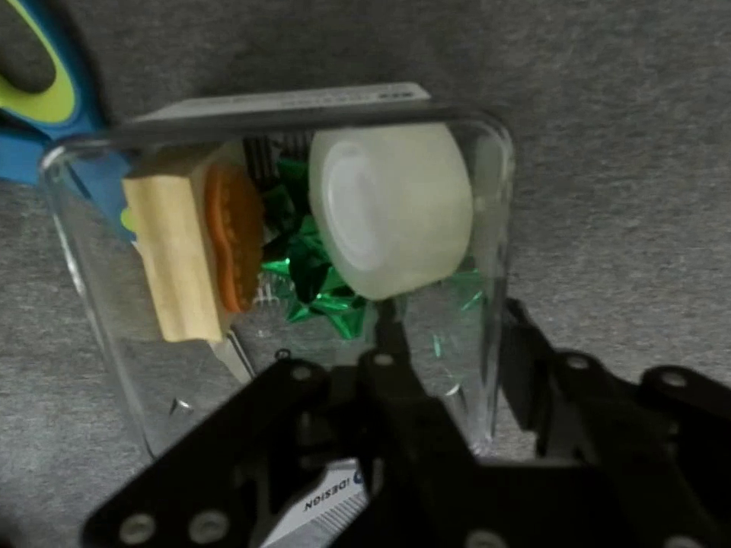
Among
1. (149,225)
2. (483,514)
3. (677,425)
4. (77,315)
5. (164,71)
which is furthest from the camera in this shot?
(77,315)

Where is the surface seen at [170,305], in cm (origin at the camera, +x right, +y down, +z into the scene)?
(-5.6, 0.9, 15.9)

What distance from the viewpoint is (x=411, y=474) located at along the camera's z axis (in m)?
0.083

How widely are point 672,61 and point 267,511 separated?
17.8cm

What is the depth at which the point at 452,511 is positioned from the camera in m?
0.074

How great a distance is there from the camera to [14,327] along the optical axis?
0.224 m

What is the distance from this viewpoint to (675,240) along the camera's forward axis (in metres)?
0.212

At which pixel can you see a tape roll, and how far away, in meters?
(412, 210), 0.141 meters

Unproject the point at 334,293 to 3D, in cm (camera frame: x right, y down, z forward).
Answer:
(-1.1, 0.7, 20.0)

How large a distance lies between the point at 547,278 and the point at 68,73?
0.180m

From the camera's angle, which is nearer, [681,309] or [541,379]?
[541,379]

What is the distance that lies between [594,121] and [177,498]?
0.563 feet

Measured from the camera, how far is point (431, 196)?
5.52 inches

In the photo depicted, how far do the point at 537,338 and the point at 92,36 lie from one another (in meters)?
0.159

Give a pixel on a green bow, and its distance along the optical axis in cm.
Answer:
(335, 309), 20.4 cm

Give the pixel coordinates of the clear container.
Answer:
[304, 117]

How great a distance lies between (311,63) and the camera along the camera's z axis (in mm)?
178

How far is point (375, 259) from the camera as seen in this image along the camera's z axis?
149 millimetres

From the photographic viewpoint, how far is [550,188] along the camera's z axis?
0.201 meters

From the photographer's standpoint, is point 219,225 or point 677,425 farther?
point 219,225
